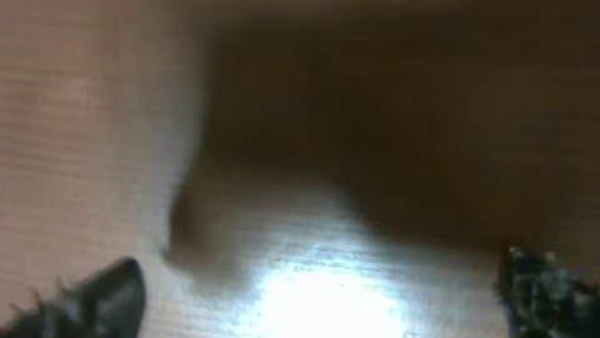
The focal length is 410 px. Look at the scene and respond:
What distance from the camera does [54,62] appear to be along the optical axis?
10.5 centimetres

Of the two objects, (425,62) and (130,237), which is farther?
(130,237)

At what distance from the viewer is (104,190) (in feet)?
0.365

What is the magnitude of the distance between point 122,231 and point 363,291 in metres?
0.067

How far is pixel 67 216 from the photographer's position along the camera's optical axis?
0.116m

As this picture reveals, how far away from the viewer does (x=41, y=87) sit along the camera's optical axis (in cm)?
10.7

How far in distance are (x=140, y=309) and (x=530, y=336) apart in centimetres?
8.2

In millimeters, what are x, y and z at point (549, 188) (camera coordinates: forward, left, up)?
(89, -56, -4)

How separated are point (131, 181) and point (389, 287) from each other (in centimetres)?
7.3

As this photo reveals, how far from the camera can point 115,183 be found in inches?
4.33

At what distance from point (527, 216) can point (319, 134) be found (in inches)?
2.03

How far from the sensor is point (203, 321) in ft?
0.379

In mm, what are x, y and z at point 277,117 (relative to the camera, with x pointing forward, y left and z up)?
(97, 5, 12)

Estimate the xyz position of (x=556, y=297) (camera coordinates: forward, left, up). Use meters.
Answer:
(0.071, -0.047, -0.023)

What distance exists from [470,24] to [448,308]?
2.67 inches

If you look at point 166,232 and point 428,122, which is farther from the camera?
point 166,232

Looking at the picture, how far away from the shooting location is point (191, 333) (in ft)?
0.385

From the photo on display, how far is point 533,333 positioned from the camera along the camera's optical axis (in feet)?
0.268

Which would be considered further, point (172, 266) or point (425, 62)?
point (172, 266)

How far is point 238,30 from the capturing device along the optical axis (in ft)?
0.306

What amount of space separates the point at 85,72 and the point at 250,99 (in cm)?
4.4
